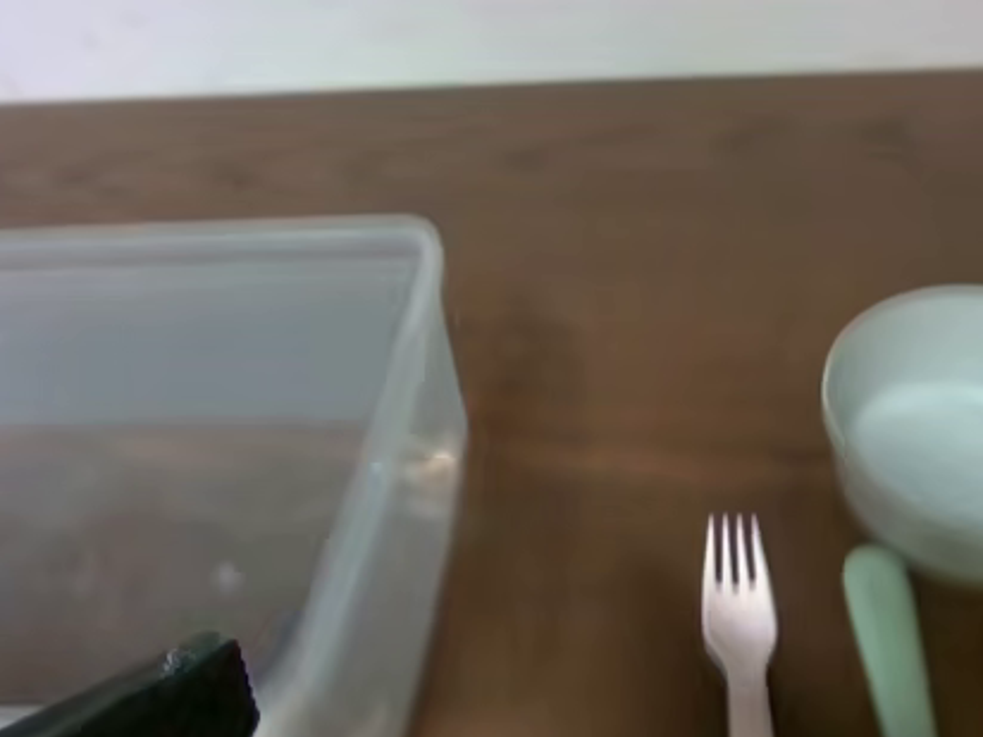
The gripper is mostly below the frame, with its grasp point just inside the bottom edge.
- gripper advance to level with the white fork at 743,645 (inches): 5.5
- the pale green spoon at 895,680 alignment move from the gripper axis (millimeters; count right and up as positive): (94, -111)
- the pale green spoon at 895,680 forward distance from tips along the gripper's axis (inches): 4.9
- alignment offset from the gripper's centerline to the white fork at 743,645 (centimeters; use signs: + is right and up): (4.5, -10.8)
